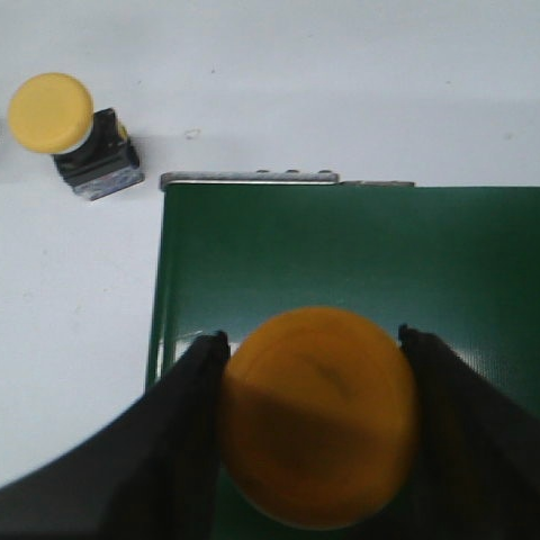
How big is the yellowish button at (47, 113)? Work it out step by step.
True size ≈ 3.7 cm
Opposite edges: (8, 113), (92, 113)
Size in the image = 92 − 8 = 84 px
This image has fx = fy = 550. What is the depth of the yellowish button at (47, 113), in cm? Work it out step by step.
Depth = focal length × true size / size in the image = 550 × 3.7 / 84 = 24.2 cm
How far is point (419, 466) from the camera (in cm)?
11.3
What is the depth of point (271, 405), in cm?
10.5
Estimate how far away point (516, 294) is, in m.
0.228
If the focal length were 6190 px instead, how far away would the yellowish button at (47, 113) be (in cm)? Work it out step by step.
Depth = focal length × true size / size in the image = 6190 × 3.7 / 84 = 272.7 cm
